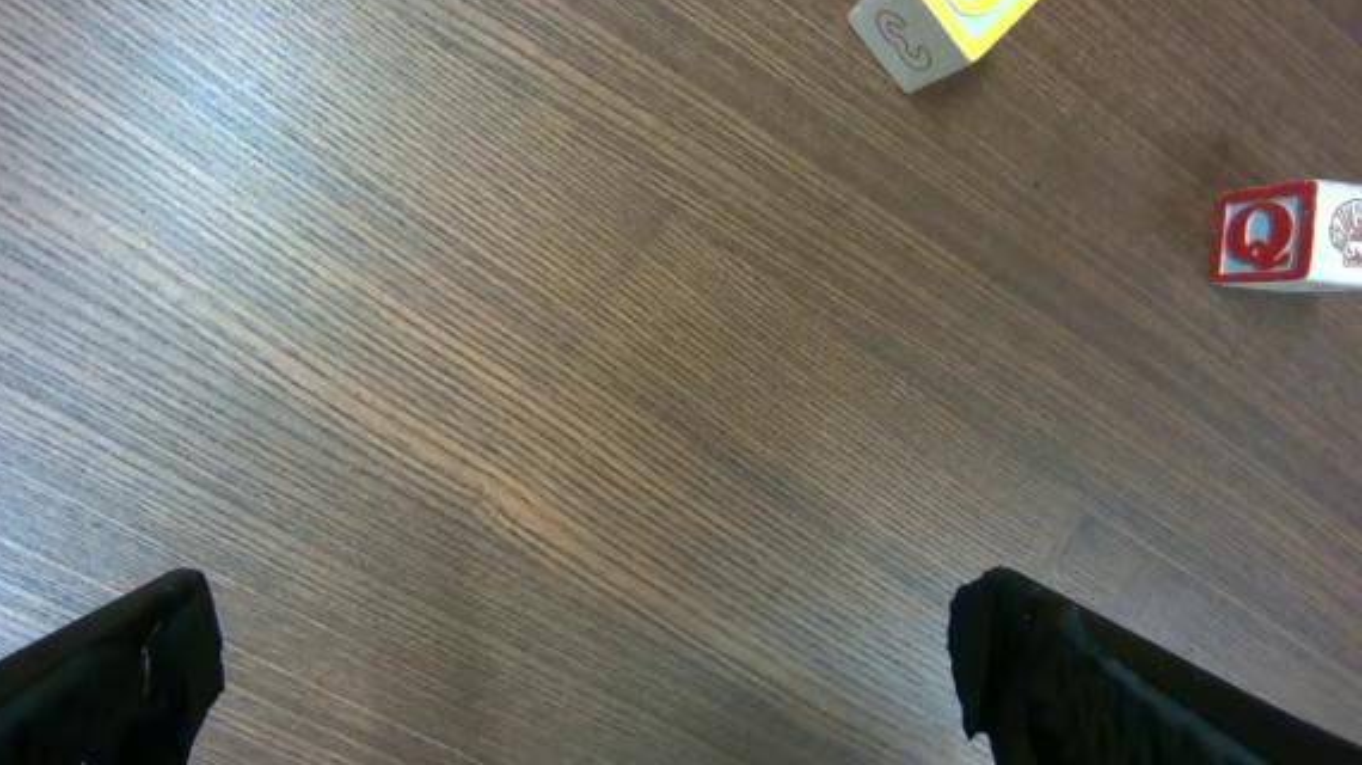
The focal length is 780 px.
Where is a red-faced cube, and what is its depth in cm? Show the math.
Position in the image: (1291, 225)
Edge pixels: (1286, 185), (1286, 288)
Apparent size = 288 - 185 = 103 px
True size ≈ 3.1 cm
Distance from the camera = focal length · true size / apparent size = 780 · 3.1 / 103 = 23.5 cm
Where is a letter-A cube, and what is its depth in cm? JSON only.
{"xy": [949, 1], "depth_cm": 19.8}
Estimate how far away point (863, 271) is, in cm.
22.9
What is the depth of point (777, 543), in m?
0.225
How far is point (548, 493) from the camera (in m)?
0.213
